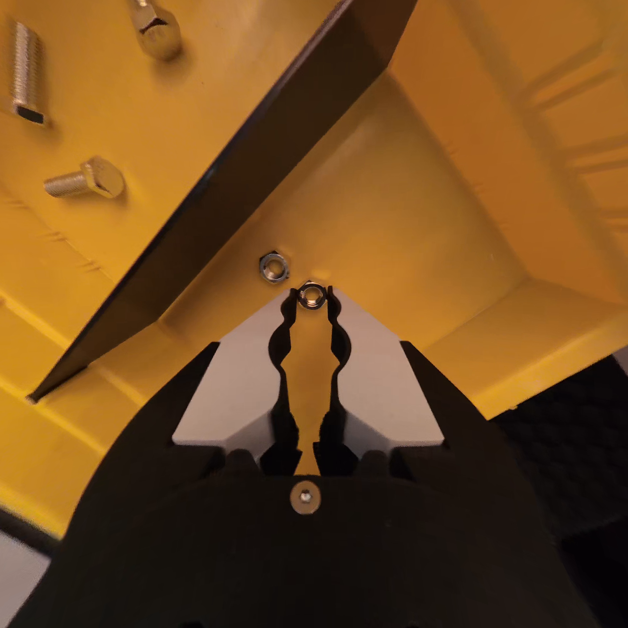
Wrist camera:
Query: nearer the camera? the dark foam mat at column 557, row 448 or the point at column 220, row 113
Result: The point at column 220, row 113
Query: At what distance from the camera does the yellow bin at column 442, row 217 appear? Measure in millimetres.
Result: 139mm
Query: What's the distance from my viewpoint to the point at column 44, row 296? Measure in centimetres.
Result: 12.7cm
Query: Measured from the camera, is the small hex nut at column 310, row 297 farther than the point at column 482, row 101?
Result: Yes
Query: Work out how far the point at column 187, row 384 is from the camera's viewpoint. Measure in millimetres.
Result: 79mm
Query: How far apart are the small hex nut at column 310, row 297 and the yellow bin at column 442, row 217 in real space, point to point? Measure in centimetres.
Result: 8.2cm
